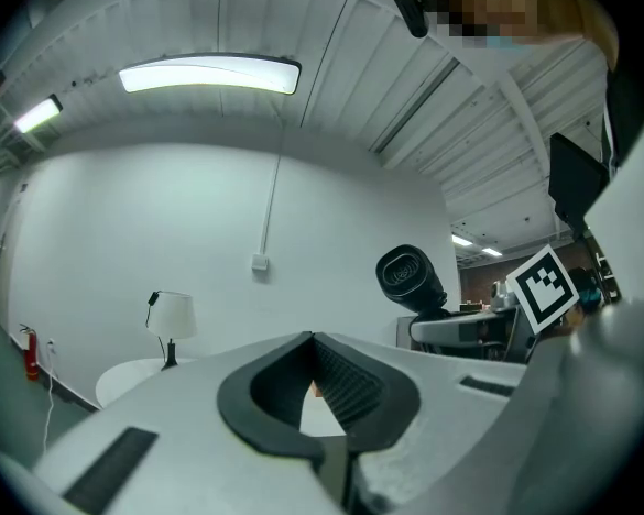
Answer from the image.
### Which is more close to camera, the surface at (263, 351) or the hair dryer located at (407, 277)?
surface at (263, 351)

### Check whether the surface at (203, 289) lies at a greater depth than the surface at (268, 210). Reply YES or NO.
NO

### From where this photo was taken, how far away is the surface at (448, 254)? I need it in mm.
1584

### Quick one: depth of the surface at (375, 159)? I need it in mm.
1483

